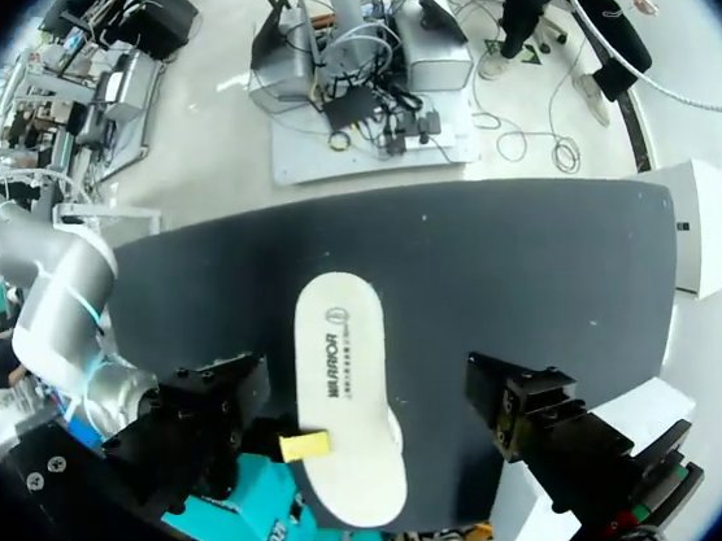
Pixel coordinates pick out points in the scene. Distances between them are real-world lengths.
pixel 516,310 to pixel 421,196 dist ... 0.188 meters
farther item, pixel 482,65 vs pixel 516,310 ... Pixel 482,65
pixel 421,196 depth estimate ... 0.310 meters
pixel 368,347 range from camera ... 0.190 meters
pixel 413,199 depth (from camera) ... 0.311 meters
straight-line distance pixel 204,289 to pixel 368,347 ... 0.301 meters
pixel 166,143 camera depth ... 1.148 meters
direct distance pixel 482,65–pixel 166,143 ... 1.692 meters
